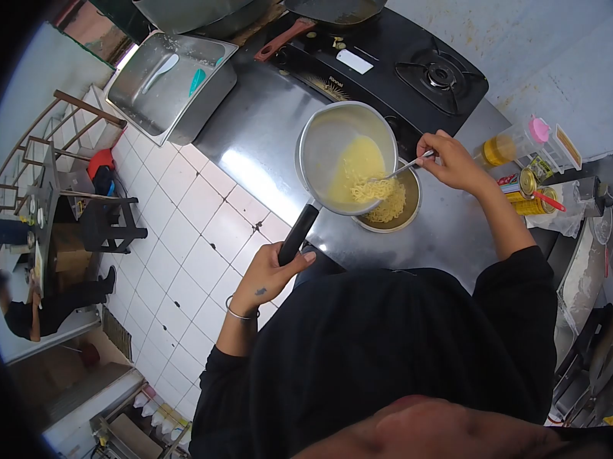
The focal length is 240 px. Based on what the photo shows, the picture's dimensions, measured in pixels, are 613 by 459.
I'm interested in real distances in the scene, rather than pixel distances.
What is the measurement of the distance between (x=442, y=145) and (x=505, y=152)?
0.36 meters

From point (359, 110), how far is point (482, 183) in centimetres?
26.0

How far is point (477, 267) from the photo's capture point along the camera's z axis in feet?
1.70

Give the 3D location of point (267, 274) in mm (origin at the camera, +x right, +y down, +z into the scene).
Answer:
(-54, 61, 315)

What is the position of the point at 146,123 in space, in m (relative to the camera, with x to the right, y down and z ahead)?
(-0.586, -0.363, 0.628)

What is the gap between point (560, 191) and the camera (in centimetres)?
36.5

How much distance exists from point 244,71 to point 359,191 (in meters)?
0.55

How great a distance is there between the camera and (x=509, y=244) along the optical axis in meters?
0.26

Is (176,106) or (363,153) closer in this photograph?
(363,153)

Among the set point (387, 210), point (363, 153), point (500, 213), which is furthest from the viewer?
point (387, 210)

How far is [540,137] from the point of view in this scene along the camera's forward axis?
28.8 cm

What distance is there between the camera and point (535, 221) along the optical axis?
454 millimetres

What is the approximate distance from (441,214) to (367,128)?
304mm

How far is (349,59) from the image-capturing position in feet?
1.47

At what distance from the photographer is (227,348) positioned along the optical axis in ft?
1.06

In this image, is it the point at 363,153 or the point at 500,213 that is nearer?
the point at 500,213

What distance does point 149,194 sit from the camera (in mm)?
1631

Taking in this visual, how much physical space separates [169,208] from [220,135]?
4.163 feet

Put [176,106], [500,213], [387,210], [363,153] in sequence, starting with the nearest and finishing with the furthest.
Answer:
[500,213] → [363,153] → [387,210] → [176,106]

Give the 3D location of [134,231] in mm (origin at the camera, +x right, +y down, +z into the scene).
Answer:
(-1453, 18, 1574)

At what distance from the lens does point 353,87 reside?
1.529 feet

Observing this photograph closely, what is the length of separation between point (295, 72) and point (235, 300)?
1.873 feet

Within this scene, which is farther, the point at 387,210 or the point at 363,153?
the point at 387,210
